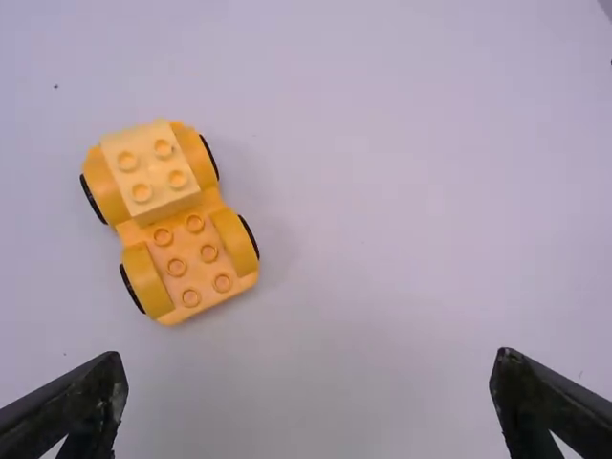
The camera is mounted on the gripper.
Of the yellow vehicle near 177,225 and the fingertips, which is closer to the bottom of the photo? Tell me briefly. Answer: The fingertips are closer to the bottom edge than the yellow vehicle near 177,225.
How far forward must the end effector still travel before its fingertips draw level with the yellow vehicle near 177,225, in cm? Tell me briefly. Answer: 9.3cm from the fingertips.
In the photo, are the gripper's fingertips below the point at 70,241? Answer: Yes.
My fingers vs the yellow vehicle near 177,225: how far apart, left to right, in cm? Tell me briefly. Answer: 6.3cm left to line up with the yellow vehicle near 177,225.
